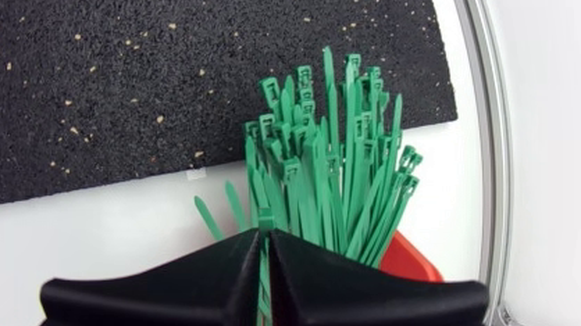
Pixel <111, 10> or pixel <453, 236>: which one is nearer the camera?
pixel <111, 10>
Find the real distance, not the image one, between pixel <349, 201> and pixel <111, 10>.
approx. 21.6 centimetres
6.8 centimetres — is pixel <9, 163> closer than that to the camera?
no
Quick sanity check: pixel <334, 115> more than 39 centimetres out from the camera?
no
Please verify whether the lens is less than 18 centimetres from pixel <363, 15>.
no
